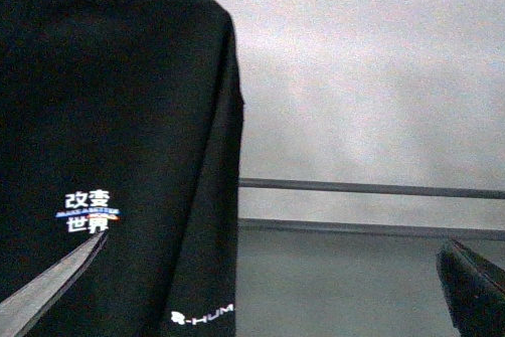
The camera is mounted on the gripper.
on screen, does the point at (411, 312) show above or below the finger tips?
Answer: below
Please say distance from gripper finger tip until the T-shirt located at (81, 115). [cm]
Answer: 23.3 cm
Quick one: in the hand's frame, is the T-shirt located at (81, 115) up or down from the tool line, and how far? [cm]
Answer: 4.2 cm down
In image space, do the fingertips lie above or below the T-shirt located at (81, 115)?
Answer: below
